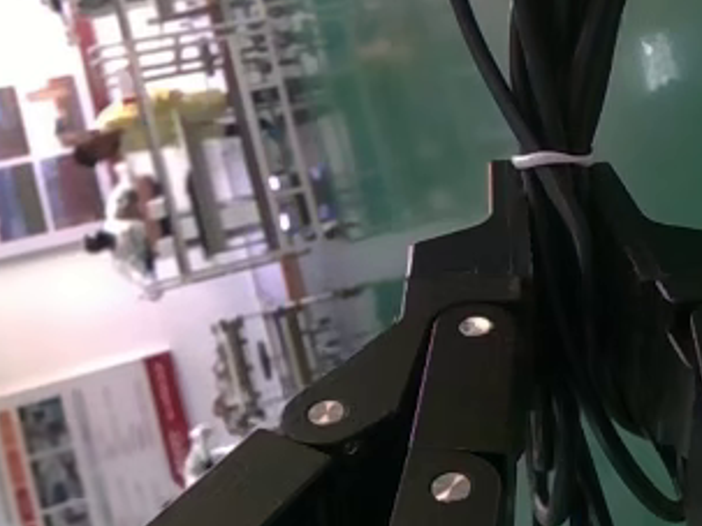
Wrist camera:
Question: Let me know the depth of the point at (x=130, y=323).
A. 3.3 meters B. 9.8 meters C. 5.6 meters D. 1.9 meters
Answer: C

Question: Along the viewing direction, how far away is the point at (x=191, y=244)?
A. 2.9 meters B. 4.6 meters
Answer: B

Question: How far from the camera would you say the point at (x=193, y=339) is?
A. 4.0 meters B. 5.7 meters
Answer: B

